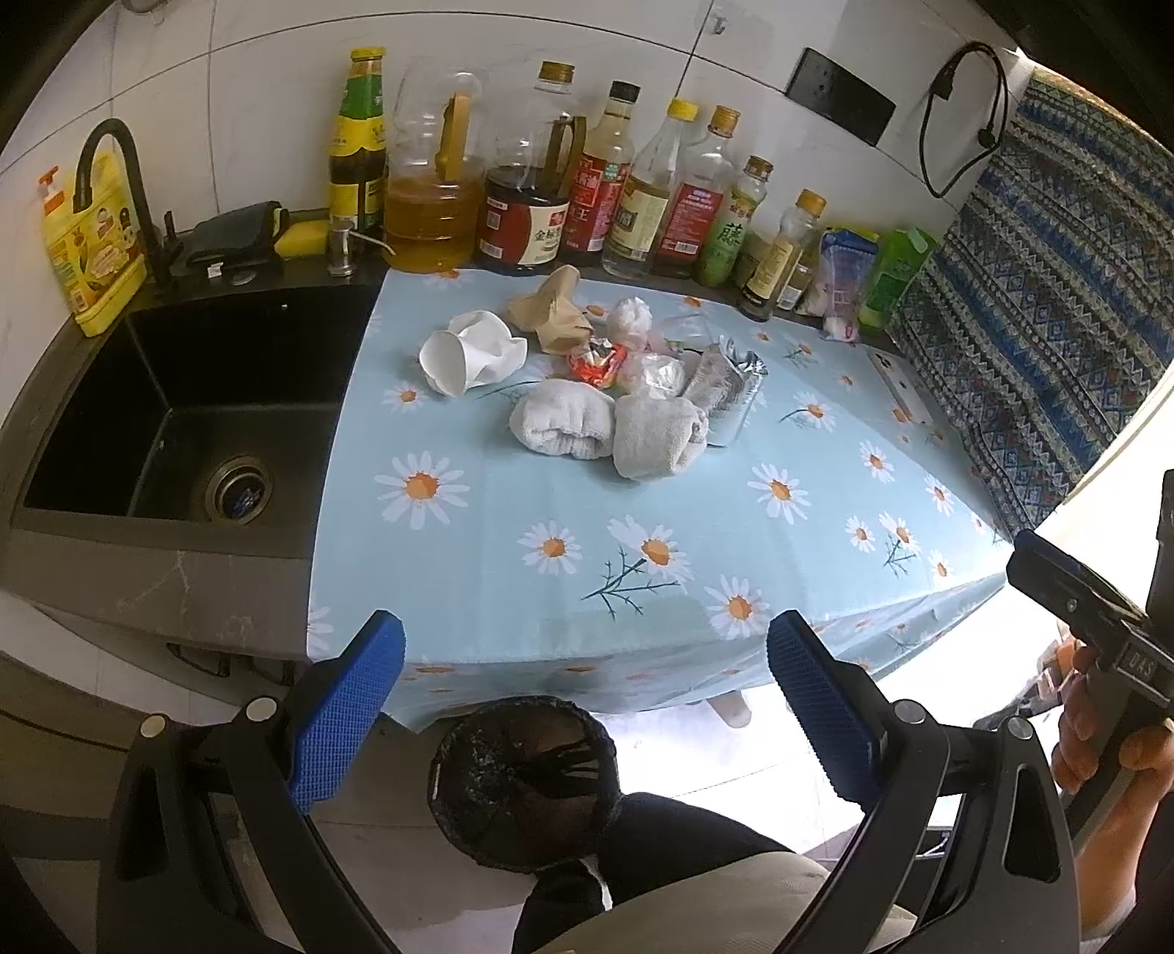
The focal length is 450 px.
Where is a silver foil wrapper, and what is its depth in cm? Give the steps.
Pixel: (727, 379)
Edge pixels: (692, 379), (750, 406)
Size in the image = sqrt((750 - 692)**2 + (406 - 379)**2) = 64 px
Actual size ~ 5.5 cm
Distance = focal length * actual size / size in the image = 450 * 5.5 / 64 = 38.7 cm
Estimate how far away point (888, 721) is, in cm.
6.3
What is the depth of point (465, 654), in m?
0.255
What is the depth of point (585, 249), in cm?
50.9
